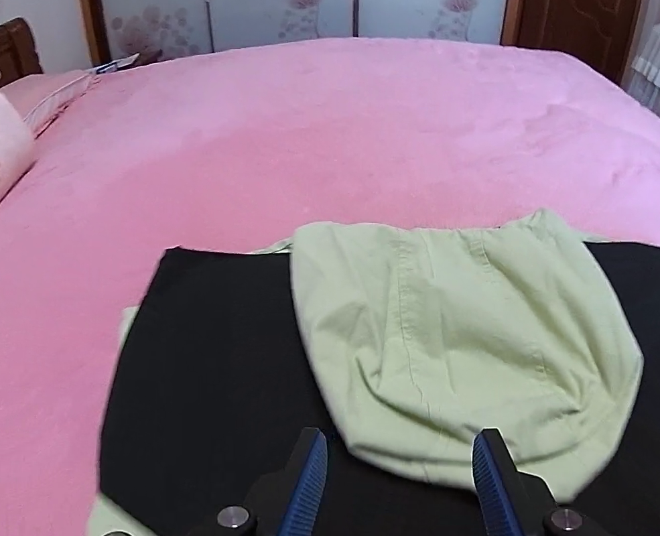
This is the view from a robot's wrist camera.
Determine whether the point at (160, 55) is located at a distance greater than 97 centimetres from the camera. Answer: Yes
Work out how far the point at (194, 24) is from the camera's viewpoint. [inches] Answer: 70.2 inches
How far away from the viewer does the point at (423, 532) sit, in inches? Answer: 8.0 inches
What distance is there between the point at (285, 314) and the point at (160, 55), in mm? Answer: 2136 millimetres
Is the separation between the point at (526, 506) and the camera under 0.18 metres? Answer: Yes
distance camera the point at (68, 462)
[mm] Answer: 264 millimetres
